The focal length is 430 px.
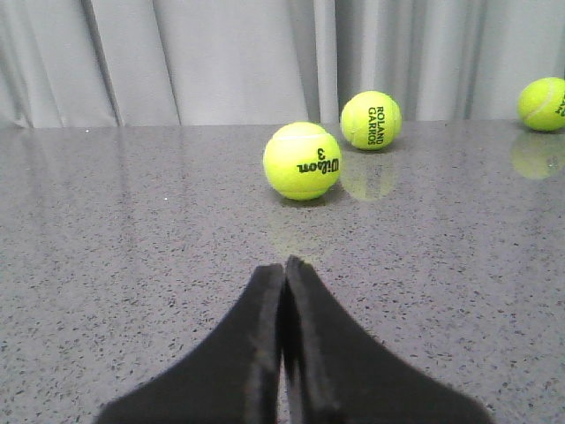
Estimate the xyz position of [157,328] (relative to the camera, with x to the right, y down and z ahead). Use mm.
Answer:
(-69, 75, 239)

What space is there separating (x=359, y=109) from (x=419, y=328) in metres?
0.30

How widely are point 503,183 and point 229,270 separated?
0.895ft

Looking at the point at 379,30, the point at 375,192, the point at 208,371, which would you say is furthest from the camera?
the point at 379,30

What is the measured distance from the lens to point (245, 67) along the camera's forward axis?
0.62 m

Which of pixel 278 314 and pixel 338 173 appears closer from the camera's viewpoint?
pixel 278 314

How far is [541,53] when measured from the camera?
581mm

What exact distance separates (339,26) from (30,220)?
17.96 inches

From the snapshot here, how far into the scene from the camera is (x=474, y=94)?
2.060 feet

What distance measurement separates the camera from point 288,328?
10.4 cm

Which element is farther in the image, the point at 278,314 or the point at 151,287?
the point at 151,287

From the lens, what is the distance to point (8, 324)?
0.817 feet

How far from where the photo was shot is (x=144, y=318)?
247 mm

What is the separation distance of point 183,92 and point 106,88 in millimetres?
115

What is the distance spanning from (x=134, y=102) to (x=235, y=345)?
2.074ft

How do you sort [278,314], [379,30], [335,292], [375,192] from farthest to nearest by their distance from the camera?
[379,30], [375,192], [335,292], [278,314]

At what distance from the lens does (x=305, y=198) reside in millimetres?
369

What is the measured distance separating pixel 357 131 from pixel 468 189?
0.14 meters

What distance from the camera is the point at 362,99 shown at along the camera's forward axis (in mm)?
484

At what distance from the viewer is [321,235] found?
32.7 cm

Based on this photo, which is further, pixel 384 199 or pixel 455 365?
pixel 384 199

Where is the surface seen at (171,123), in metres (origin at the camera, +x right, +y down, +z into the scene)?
(-0.171, -0.106, 0.664)

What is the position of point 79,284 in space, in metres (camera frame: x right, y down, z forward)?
(-0.132, 0.060, 0.282)
